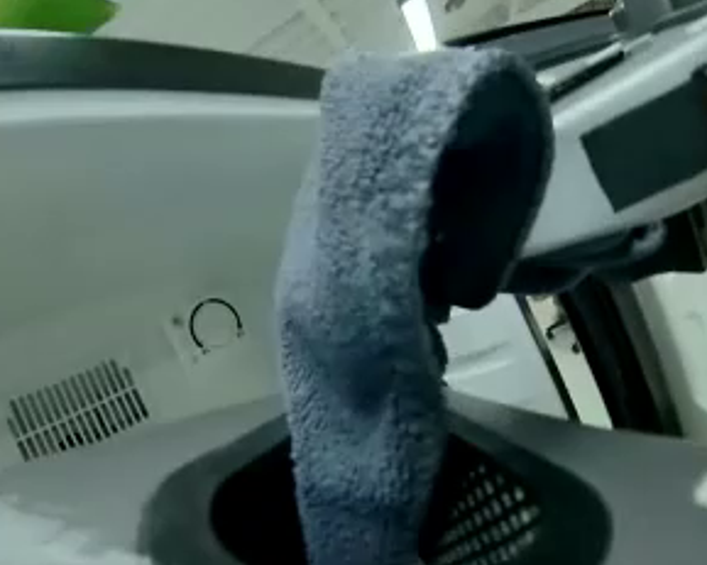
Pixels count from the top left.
(1) Checking: how far is pixel 86,187 from my camera right now?
Solution: I'd estimate 101 millimeters.
(2) Check: pixel 228,226 nearer than 100 millimeters to camera? Reply YES or NO.
Solution: NO.
(3) Pick the nearer of pixel 11,118 and pixel 20,194.
Solution: Pixel 11,118 is closest.
(4) Could you estimate how far pixel 581,121 is from the camera?
Solution: 63 millimeters or so.
